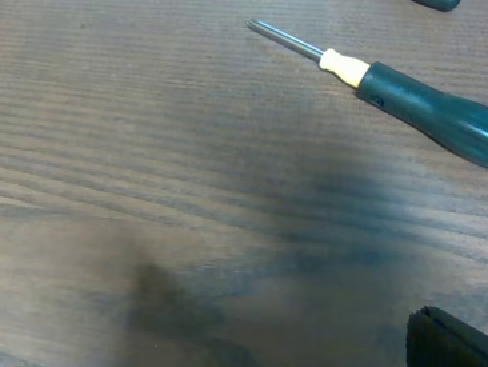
Prompt: Along the approach direction, how far is the dark-handled screwdriver at x=467, y=126 past the fingertips?
Response: 10.0 cm

Prompt: Need to align with the dark-handled screwdriver at x=467, y=126: what's my horizontal and vertical correction?
Response: right by 11.3 cm, then up by 1.1 cm

